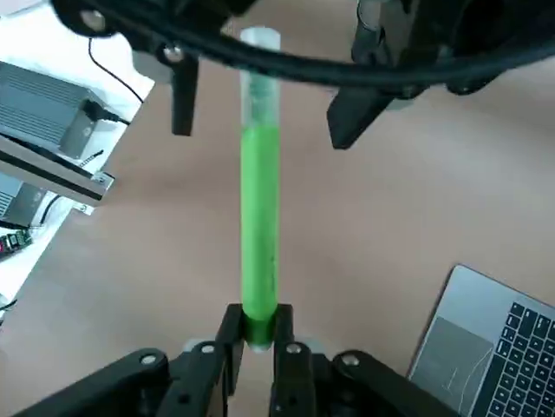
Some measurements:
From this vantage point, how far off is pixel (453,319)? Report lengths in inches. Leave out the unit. 19.3
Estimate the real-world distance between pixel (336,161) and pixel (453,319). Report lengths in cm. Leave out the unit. 30.0
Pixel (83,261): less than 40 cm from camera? no
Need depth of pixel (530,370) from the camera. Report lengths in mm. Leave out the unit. 465
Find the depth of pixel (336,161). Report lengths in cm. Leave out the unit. 56.2
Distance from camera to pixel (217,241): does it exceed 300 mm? yes
